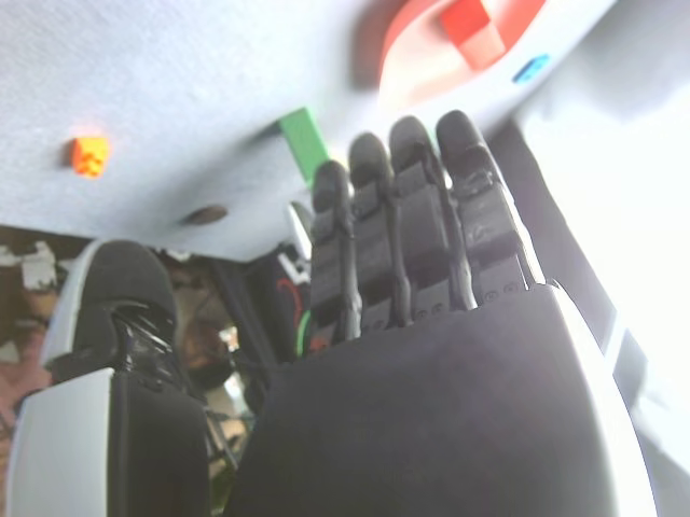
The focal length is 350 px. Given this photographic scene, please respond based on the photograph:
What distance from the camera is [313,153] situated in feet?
1.100

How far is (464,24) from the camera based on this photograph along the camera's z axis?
0.960ft
